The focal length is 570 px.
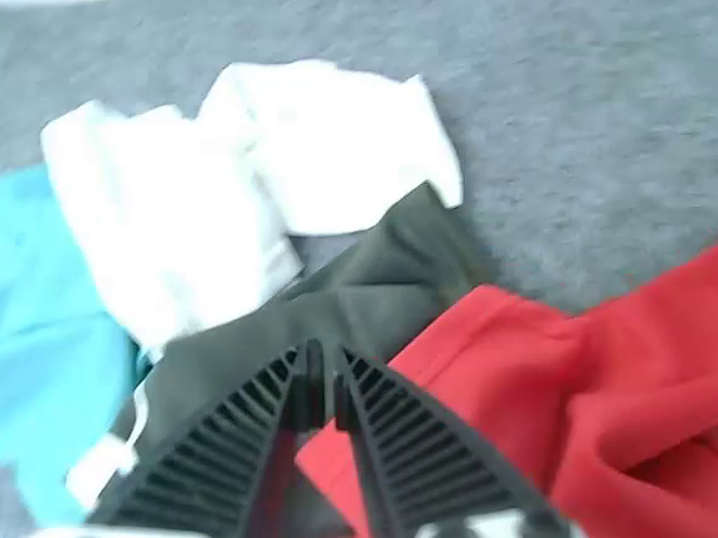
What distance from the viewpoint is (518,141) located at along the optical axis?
0.920 feet

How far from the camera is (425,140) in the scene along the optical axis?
0.928 ft

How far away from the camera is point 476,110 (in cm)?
29.4

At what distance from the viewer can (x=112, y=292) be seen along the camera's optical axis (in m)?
0.252

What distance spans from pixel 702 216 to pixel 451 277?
0.111 meters

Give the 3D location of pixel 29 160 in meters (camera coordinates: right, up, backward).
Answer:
(-0.219, 0.072, -0.377)

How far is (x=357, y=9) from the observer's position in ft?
1.221

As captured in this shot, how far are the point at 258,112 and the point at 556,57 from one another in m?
0.160

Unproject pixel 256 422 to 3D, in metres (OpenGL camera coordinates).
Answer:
(-0.019, -0.028, -0.103)

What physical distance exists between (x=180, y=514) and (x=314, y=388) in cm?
4.3

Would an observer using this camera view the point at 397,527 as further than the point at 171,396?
No

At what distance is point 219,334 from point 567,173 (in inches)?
6.85

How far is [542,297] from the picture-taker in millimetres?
248

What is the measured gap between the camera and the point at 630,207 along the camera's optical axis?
255 mm

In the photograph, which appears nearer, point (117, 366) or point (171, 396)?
point (171, 396)

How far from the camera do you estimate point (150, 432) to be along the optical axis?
0.199 meters

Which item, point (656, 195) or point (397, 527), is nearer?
point (397, 527)
